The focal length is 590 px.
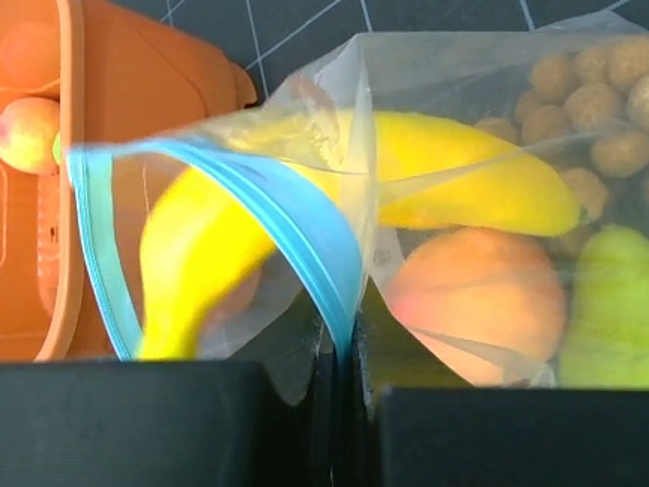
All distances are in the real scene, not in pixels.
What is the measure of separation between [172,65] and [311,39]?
0.348ft

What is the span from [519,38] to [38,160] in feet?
1.588

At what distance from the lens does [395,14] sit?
38.9 centimetres

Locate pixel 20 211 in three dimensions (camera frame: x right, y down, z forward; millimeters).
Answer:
(-338, -37, 665)

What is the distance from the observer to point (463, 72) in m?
0.332

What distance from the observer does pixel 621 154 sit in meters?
0.281

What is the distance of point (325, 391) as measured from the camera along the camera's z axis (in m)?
0.078

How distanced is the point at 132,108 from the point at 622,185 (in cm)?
29.0

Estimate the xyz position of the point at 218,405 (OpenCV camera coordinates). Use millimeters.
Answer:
(-6, 9, 34)

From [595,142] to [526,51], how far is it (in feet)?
0.224

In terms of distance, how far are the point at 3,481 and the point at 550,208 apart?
0.908ft

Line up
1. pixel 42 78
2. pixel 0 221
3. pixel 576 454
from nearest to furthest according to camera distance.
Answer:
pixel 576 454 < pixel 42 78 < pixel 0 221

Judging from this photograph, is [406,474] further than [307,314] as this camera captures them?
No

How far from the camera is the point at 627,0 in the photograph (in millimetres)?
291

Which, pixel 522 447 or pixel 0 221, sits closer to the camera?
pixel 522 447

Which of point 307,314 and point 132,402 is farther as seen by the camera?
point 307,314

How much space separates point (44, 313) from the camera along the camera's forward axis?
65.6 centimetres

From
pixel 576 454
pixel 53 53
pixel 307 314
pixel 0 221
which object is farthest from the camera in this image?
pixel 0 221

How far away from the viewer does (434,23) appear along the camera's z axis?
0.368m

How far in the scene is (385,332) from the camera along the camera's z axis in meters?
0.100

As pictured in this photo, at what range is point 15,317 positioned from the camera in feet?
2.091

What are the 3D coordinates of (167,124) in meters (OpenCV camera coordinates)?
(-0.105, -0.081, 0.397)
